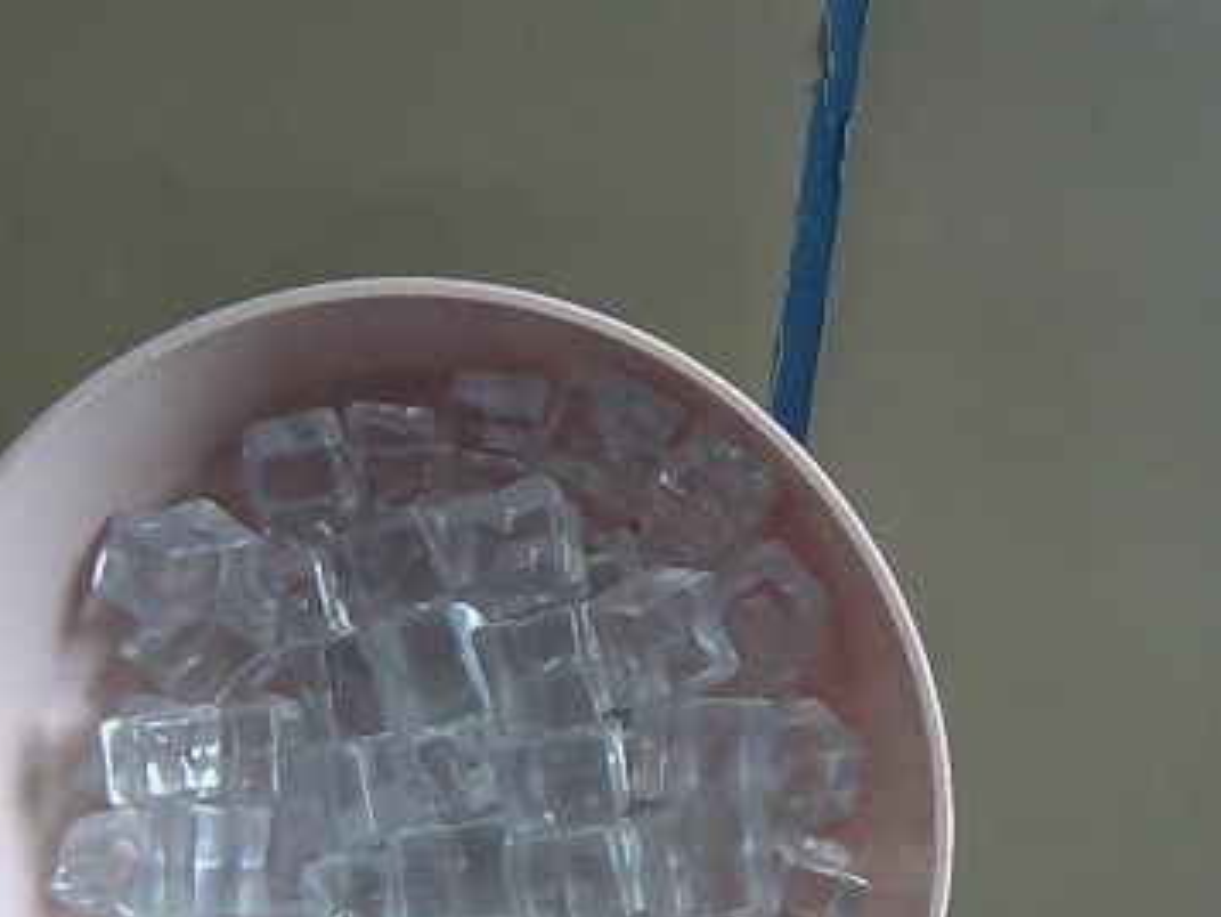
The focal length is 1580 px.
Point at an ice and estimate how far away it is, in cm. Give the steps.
Location: (661, 627)
Endpoints: (645, 573), (677, 696)
Apparent size = sqrt((677 - 645)^2 + (696 - 573)^2) = 127 px
Physical size ≈ 2.7 cm
Distance = focal length * physical size / apparent size = 1580 * 2.7 / 127 = 33.6 cm
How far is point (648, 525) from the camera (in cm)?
33.2
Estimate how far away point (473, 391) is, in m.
0.339
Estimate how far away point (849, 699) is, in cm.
34.4
